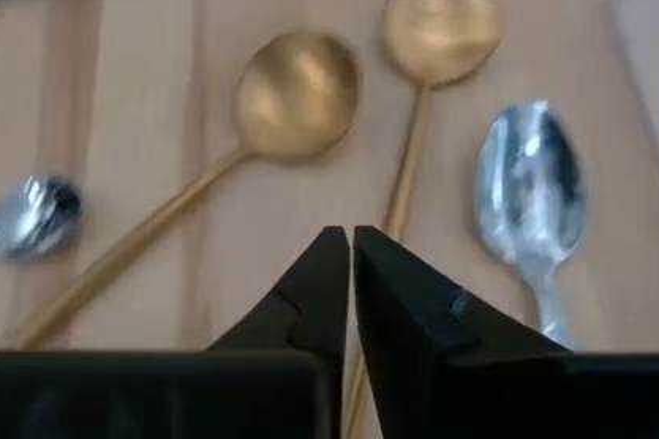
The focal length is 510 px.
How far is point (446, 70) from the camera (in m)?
0.216
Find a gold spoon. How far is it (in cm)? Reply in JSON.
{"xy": [441, 11], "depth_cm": 21.8}
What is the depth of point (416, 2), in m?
0.222
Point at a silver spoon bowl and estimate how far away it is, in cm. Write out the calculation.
Position in the image: (528, 183)
Endpoints: (475, 215), (584, 226)
Size in the image = √((584 - 475)² + (226 - 215)²) = 110 px
True size ≈ 3.9 cm
Depth = focal length × true size / size in the image = 510 × 3.9 / 110 = 18.1 cm
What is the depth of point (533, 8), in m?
0.237
